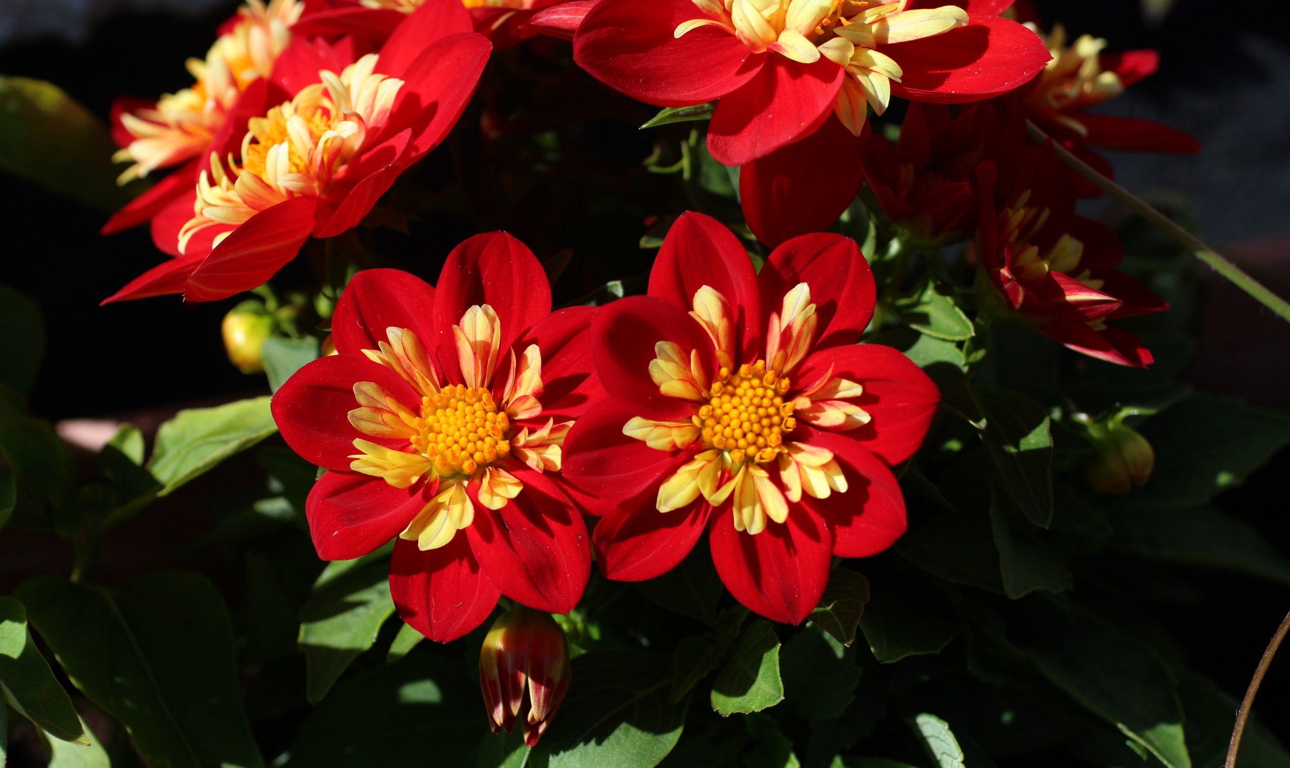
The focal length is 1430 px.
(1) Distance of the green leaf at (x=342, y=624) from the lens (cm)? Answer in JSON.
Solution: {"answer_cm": 31.5}
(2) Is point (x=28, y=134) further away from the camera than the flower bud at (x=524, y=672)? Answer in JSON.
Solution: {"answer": true}
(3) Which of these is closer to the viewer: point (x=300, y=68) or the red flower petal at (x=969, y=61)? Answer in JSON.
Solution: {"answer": "red flower petal at (x=969, y=61)"}
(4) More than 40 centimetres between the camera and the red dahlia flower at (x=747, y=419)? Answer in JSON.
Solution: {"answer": false}
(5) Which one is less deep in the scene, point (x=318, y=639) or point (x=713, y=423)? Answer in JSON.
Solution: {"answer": "point (x=713, y=423)"}
